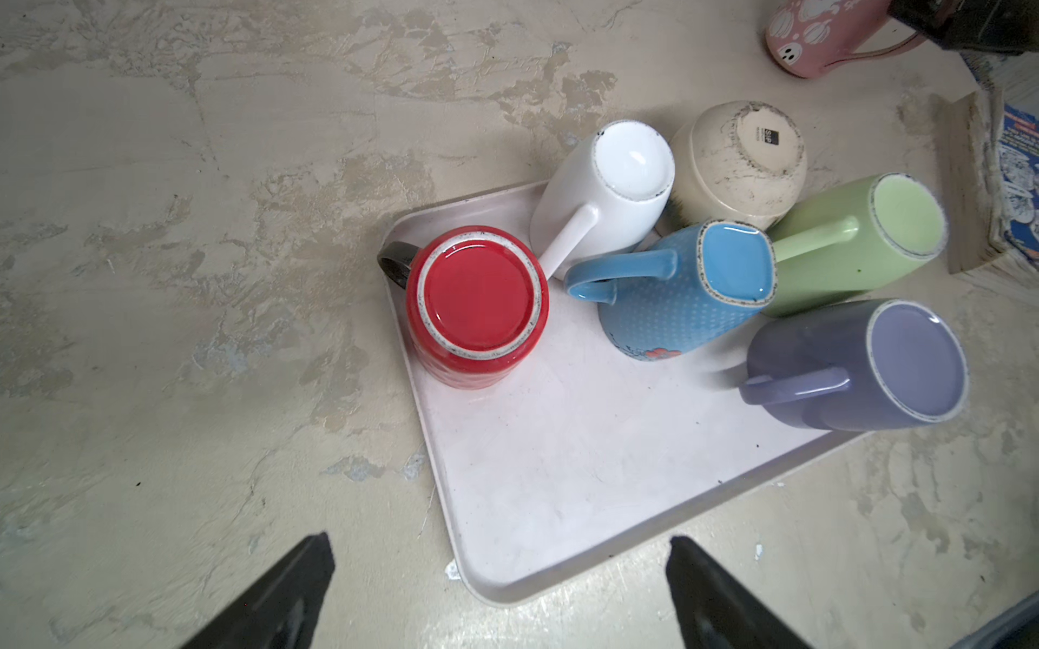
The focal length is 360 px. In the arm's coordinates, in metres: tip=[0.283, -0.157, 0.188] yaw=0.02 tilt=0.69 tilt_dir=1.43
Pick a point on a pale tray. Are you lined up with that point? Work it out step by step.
Pale tray: pixel (563, 477)
Spot straight below the gripper: (472, 444)
Gap right in the image ≈ 0.067 m
Gap up in the image ≈ -0.022 m
Image right, in the arm's axes = (cos(yaw), sin(yaw)) = (cos(0.02), sin(0.02)) = (1.000, 0.020)
Image up, in the arm's axes = (-sin(yaw), cos(yaw)) = (-0.020, 1.000)
Move = gap right × image right + gap up × image up = 0.067 × (1.000, 0.020) + (-0.022) × (-0.020, 1.000) = (0.067, -0.021) m
Target = tip + move = (0.283, -0.157) + (0.067, -0.021) = (0.350, -0.178) m
Distance to move = √(0.067² + (-0.021)²) = 0.070 m
Lined up (within 0.02 m)? 0.070 ≥ 0.02, so no
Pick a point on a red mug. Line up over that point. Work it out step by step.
Red mug: pixel (477, 306)
Spot straight below the gripper: (472, 444)
Gap right in the image ≈ -0.002 m
Gap up in the image ≈ 0.074 m
Image right, in the arm's axes = (cos(yaw), sin(yaw)) = (cos(0.02), sin(0.02)) = (1.000, 0.020)
Image up, in the arm's axes = (-sin(yaw), cos(yaw)) = (-0.020, 1.000)
Move = gap right × image right + gap up × image up = -0.002 × (1.000, 0.020) + 0.074 × (-0.020, 1.000) = (-0.003, 0.074) m
Target = tip + move = (0.283, -0.157) + (-0.003, 0.074) = (0.280, -0.083) m
Distance to move = √((-0.003)² + 0.074²) = 0.074 m
Lined up to begin with (within 0.02 m)? 0.074 ≥ 0.02, so no
